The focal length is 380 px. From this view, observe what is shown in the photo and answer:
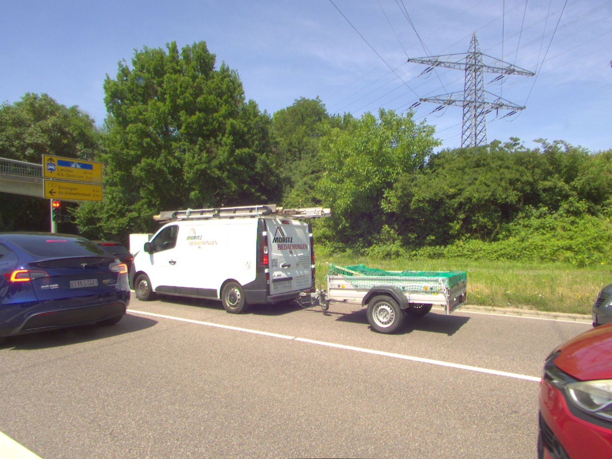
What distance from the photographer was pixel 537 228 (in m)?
16.6

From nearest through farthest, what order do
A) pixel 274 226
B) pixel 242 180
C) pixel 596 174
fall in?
pixel 274 226 → pixel 596 174 → pixel 242 180

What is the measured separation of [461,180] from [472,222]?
198 centimetres

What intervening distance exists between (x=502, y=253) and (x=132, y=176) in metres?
24.1

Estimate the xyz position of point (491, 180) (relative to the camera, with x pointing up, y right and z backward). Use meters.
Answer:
(2.19, 8.58, -16.91)

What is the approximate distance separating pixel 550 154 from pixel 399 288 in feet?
51.4

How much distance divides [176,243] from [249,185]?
17.9 meters

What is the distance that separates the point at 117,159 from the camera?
86.5 feet

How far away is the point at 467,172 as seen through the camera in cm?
1847

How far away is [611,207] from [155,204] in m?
29.8

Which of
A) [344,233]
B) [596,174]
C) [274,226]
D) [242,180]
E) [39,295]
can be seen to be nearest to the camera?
[39,295]

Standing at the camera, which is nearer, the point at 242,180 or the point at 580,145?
the point at 580,145

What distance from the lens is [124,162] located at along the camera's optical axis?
2646cm

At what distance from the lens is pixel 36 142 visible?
32.7 m

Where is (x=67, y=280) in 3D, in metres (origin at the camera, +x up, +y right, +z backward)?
(-0.70, -3.39, -5.56)

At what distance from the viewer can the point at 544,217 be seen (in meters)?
17.4

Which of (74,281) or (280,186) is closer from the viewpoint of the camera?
(74,281)

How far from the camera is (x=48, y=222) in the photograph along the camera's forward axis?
44490mm

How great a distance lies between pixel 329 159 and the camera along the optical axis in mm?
21217

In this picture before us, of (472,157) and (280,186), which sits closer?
(472,157)

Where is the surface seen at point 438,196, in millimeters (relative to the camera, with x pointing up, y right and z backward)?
(1459, 6041, -16819)

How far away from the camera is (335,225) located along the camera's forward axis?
75.5 feet

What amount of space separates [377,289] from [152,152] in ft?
76.1
